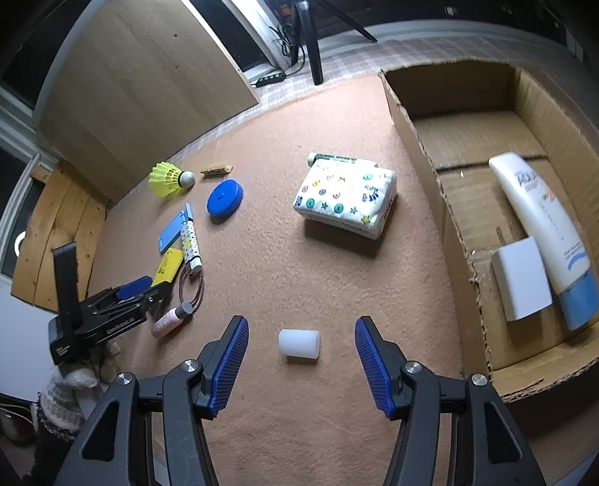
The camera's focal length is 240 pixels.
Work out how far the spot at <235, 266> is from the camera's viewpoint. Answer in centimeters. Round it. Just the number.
24
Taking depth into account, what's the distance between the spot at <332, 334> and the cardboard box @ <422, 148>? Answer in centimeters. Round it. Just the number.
15
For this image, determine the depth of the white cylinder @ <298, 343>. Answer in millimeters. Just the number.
164
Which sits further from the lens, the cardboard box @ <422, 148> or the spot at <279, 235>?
spot at <279, 235>
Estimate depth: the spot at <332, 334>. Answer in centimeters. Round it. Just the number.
17
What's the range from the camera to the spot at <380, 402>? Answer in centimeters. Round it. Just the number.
7
